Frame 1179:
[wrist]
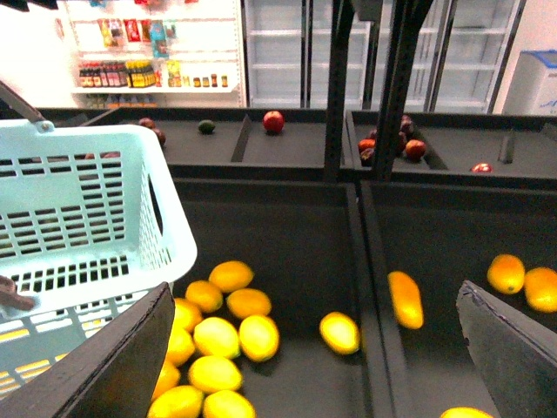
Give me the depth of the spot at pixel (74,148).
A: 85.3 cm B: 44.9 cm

B

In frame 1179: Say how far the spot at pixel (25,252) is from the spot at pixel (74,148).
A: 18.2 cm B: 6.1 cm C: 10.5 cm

A

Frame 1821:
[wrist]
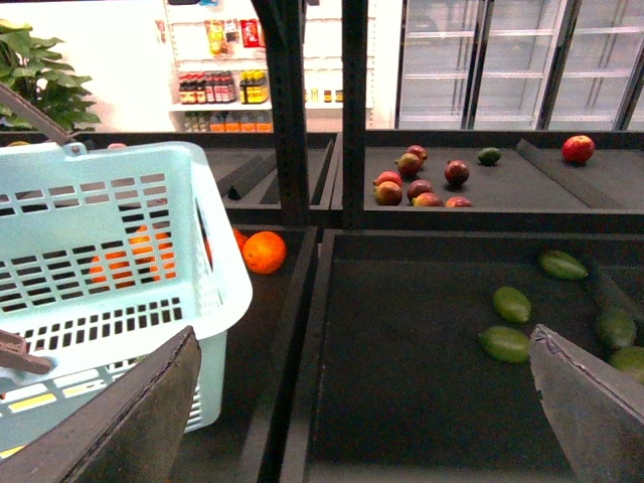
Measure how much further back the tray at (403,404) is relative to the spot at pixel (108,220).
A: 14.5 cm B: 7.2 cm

A

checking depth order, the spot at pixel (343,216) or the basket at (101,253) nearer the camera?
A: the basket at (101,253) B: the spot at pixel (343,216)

A

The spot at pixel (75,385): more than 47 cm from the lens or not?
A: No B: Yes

A

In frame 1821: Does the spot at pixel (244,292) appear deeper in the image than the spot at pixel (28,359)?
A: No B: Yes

B

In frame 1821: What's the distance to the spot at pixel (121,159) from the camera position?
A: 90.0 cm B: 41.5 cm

B

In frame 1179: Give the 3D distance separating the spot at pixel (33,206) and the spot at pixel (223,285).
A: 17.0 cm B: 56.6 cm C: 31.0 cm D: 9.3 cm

C

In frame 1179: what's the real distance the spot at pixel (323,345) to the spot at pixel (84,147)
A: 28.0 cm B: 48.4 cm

B

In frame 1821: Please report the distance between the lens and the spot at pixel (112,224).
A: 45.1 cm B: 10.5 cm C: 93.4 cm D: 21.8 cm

A

